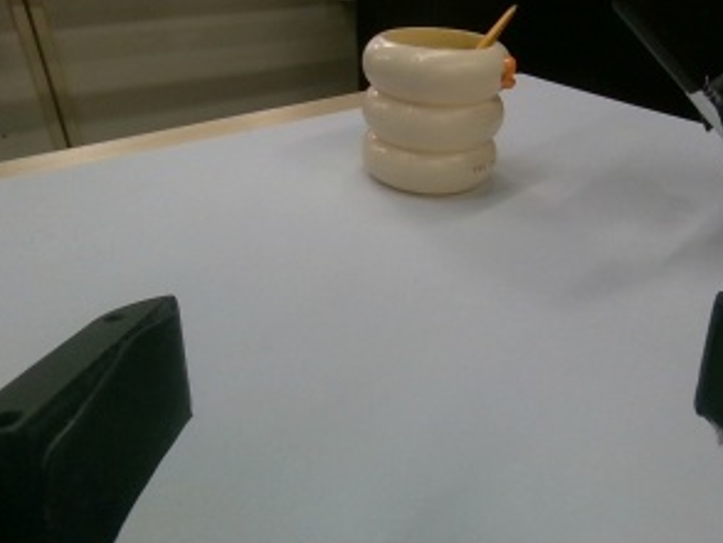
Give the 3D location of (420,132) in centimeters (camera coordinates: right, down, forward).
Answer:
(4.0, -9.3, 35.7)

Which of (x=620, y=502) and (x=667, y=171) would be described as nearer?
(x=620, y=502)

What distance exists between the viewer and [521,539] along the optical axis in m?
0.17

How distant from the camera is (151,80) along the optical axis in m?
1.49

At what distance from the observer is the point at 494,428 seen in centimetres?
21.2

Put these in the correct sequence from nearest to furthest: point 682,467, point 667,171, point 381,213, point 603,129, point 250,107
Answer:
point 682,467, point 381,213, point 667,171, point 603,129, point 250,107

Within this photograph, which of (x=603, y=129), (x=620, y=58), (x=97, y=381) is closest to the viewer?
(x=97, y=381)

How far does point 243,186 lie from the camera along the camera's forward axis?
39.2 centimetres

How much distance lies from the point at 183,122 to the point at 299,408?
1.54 m

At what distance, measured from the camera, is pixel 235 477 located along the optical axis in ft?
0.63

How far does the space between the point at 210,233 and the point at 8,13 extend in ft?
4.09

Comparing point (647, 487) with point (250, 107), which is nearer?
point (647, 487)

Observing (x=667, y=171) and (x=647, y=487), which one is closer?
(x=647, y=487)

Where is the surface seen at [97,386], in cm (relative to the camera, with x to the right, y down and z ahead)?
(-3.2, 1.4, 6.6)

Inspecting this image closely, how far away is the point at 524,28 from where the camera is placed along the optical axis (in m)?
1.19

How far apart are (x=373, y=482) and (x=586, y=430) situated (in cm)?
9.0

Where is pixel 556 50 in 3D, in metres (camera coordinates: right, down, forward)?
(0.415, -0.469, 1.122)

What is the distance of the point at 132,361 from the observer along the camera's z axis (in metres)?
0.07

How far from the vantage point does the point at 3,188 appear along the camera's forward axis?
37.8cm

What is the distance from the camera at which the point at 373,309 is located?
0.905ft

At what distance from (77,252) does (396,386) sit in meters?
0.20

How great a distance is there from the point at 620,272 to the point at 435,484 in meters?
0.19

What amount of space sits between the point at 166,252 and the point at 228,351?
0.10m
